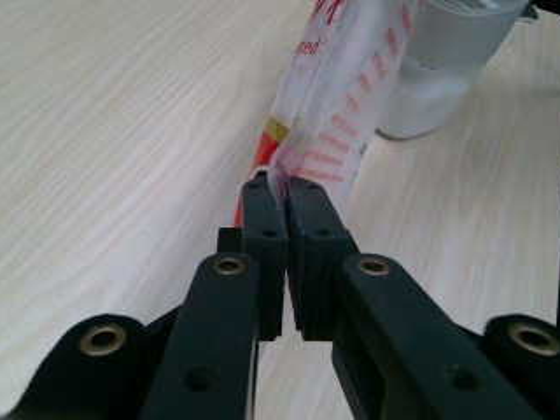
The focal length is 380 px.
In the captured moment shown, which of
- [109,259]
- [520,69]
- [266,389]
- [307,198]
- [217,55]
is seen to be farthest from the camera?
[520,69]

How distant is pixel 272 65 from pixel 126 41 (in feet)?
0.434

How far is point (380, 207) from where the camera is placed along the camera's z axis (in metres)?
0.262

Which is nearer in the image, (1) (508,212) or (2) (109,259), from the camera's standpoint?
(2) (109,259)

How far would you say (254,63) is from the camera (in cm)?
33.3

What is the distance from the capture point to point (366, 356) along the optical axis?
72 millimetres

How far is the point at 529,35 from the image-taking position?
41.7 cm

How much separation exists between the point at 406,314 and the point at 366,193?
209mm

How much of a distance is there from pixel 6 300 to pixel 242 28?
30.1 cm

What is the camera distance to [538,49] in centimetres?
40.4

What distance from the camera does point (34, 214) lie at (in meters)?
0.222

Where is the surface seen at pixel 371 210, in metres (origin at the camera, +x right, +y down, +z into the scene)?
(0.061, 0.001, 0.259)

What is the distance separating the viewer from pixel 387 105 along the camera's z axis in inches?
10.88

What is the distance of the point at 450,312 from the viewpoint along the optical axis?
0.226 metres

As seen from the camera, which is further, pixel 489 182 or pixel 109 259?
pixel 489 182

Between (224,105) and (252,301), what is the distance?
0.256 m

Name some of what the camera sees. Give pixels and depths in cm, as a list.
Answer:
- cup [443,60]: 24.0 cm

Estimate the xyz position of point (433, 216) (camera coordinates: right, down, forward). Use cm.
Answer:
(10.3, 0.4, 26.4)
